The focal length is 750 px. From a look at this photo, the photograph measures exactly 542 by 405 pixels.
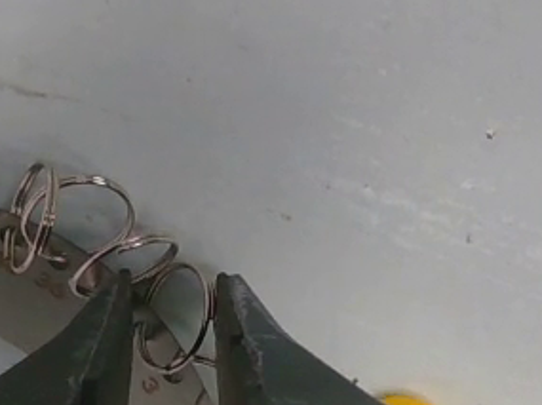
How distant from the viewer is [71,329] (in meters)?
0.109

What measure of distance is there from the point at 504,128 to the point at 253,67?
50 mm

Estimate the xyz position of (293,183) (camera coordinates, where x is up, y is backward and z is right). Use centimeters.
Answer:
(0.4, -15.1, 0.4)

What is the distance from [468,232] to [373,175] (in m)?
0.022

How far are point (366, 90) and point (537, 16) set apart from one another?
34 millimetres

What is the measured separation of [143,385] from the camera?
0.155 m

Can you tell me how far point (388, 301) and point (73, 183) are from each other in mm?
69

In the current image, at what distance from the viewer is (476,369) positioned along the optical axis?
161 mm

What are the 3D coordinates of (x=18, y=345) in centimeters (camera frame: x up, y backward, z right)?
(-3.1, -15.6, -5.5)

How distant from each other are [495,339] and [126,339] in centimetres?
7.7

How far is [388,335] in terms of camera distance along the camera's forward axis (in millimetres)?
159

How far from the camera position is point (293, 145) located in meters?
0.149

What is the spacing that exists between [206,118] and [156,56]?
16 mm

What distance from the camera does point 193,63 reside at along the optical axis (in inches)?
5.73

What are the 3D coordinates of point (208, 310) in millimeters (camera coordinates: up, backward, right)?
(-22, -153, -13)

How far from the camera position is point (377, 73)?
147 millimetres

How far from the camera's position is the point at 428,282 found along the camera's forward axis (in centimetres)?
15.6

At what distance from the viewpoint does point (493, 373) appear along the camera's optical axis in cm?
16.1
